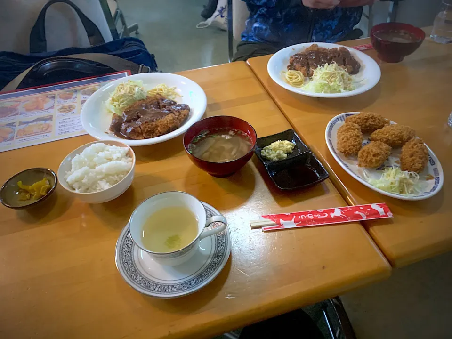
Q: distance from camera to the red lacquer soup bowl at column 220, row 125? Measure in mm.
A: 676
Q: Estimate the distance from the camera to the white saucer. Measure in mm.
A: 520
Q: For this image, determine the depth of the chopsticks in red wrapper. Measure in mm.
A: 582
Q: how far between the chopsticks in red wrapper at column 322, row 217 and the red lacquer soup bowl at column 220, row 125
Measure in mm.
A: 224
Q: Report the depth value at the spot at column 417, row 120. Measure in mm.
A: 743
